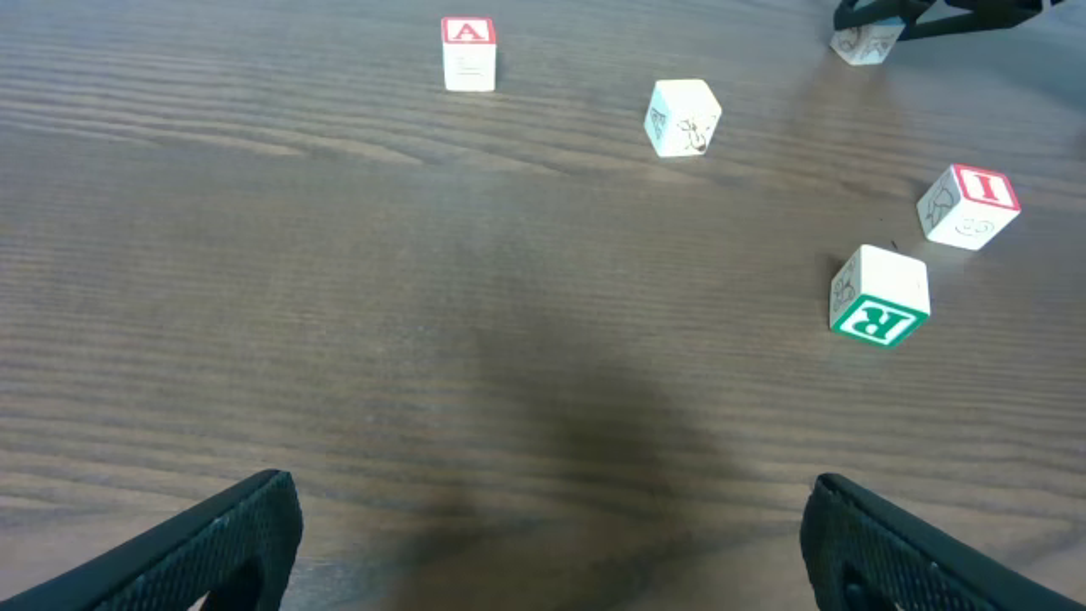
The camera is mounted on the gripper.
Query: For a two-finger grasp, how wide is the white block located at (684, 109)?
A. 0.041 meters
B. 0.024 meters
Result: A. 0.041 meters
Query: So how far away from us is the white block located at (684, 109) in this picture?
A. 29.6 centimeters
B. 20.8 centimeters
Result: A. 29.6 centimeters
